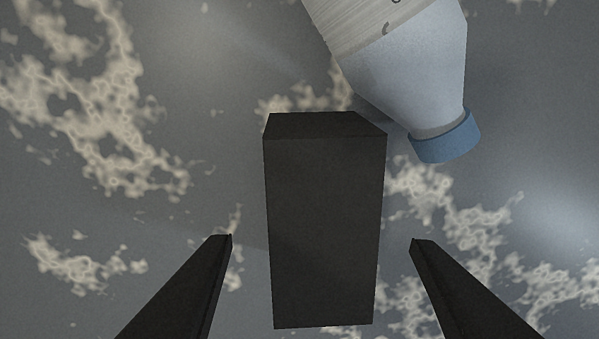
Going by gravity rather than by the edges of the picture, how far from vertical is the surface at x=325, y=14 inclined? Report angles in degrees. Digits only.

29

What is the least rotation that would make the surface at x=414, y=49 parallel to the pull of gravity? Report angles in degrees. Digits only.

79

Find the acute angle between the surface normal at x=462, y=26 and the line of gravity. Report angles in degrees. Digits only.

44

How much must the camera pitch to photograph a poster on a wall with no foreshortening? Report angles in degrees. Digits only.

71

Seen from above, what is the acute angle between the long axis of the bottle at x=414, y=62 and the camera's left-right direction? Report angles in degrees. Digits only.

57

